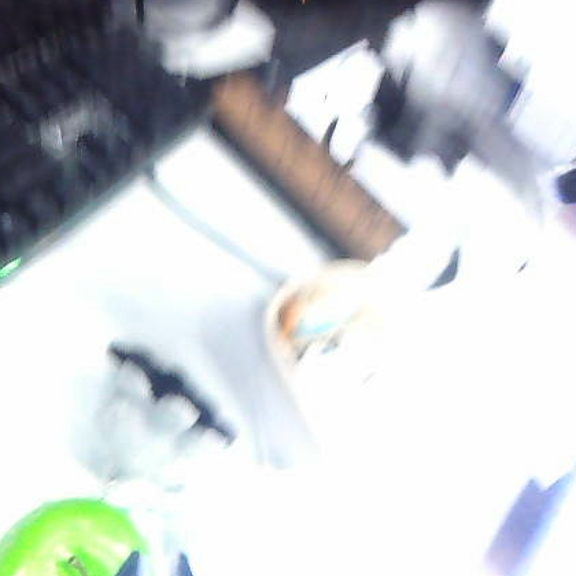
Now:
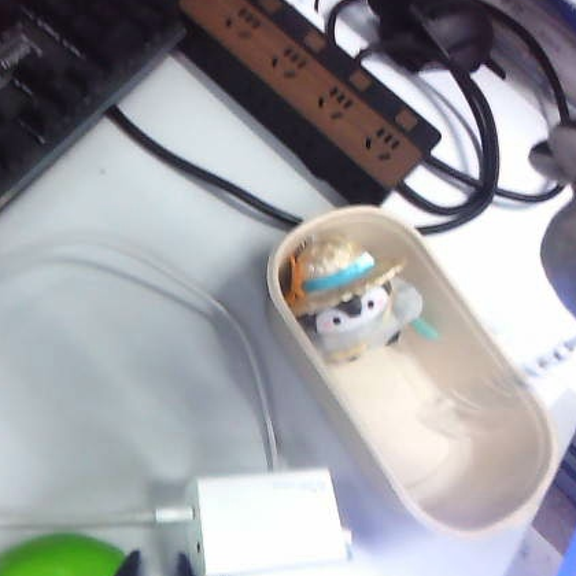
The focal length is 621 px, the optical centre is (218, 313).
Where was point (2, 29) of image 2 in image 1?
[67, 98]
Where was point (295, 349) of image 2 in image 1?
[284, 377]
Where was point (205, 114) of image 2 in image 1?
[224, 181]
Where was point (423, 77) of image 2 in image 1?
[413, 162]
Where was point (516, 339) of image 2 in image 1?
[477, 394]
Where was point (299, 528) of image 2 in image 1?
[275, 523]
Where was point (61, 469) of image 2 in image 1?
[81, 458]
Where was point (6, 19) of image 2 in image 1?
[71, 92]
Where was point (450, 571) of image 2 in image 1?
out of view
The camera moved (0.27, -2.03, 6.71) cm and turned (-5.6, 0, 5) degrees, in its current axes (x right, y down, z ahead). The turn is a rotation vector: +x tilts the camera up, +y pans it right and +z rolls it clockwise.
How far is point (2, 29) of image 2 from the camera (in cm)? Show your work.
Match in image 1: (67, 98)
Lens distortion: small
Corrected for the turn = (67, 98) rotated by (5.6, 0, -5) degrees = (40, 42)
Disparity in x = 40 − 2 = 38 px
Pixels from centre = 40 − 218 = -178 px
Depth = (focal length × move right − pixels from centre × move ahead) ÷ disparity = (621 × 0.27 − (-178) × 6.71) ÷ 38 = (167.67 − (-1194.38)) ÷ 38 = 1362.05 ÷ 38 = 35.8 cm
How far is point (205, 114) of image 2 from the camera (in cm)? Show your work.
Match in image 1: (224, 181)
Lens distortion: small
Corrected for the turn = (224, 181) rotated by (5.6, 0, -5) degrees = (210, 116)
Disparity in x = 210 − 205 = 5 px, too small to triangulate
Depth by eye ≈ 42.4 cm
